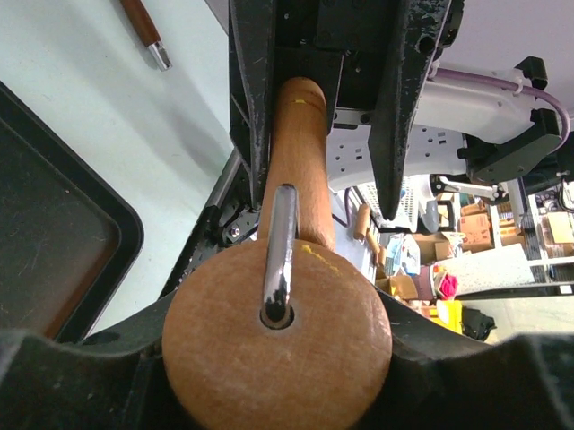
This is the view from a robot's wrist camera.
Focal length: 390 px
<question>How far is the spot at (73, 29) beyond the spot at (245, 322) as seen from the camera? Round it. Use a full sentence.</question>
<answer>Relative to the spot at (245, 322), the spot at (73, 29) is further back by 37 cm.</answer>
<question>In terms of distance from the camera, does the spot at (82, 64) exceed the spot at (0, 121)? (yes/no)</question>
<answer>Yes</answer>
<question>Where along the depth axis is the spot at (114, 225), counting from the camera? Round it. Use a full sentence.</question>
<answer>The camera sees the spot at (114, 225) at a depth of 44 cm.</answer>
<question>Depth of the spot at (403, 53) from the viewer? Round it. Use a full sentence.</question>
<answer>The depth at the spot at (403, 53) is 18 cm.</answer>
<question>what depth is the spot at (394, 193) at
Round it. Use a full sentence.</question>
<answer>The camera sees the spot at (394, 193) at a depth of 17 cm.</answer>
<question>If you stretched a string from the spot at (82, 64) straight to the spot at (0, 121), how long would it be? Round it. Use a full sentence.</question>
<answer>Measured point to point, the spot at (82, 64) and the spot at (0, 121) are 12 cm apart.</answer>
